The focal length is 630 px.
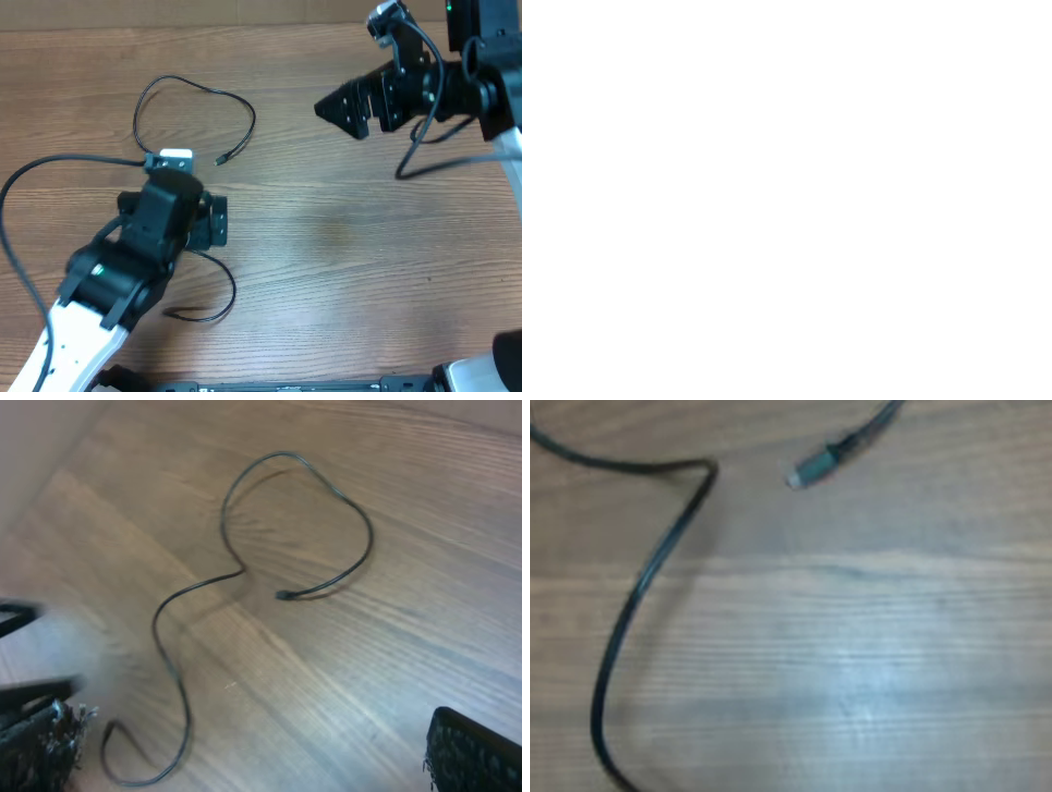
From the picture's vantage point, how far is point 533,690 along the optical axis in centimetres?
31.3

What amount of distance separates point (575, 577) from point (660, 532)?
50 millimetres

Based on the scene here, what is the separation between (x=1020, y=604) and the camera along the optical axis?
0.330 metres

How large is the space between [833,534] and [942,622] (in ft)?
0.239

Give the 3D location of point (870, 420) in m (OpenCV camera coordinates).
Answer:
(0.045, -0.100, 0.357)

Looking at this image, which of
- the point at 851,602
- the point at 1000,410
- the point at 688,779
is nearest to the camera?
the point at 688,779

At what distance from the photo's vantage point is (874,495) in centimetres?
34.5

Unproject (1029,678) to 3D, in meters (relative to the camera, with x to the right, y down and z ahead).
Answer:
(0.120, 0.041, 0.320)

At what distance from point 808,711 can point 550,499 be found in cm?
17.9

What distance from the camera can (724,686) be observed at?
31.6 centimetres

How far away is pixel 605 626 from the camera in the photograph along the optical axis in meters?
0.322

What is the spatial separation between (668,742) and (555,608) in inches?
3.59

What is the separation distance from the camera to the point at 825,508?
34.2cm

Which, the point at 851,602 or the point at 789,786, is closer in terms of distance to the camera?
the point at 789,786

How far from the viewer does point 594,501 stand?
340 mm

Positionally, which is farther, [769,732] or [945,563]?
[945,563]

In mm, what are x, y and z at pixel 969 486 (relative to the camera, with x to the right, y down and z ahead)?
(98, -60, 348)

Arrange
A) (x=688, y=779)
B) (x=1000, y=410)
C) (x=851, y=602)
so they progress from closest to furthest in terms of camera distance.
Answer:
(x=688, y=779)
(x=851, y=602)
(x=1000, y=410)

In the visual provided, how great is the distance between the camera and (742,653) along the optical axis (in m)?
0.320

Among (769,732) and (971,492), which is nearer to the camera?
(769,732)

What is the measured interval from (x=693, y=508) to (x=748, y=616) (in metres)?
0.067

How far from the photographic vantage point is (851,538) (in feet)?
1.108

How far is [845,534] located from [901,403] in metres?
0.088
